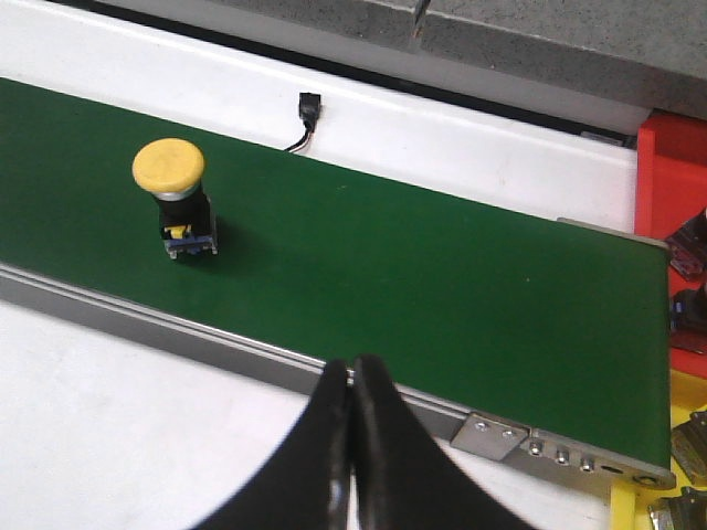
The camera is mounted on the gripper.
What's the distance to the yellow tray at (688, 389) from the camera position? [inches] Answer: 14.5in
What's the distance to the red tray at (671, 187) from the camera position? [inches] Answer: 19.3in
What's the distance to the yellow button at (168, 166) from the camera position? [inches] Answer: 11.2in
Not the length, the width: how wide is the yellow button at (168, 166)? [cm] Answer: 3.5cm
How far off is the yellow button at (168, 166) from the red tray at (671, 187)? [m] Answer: 0.433m
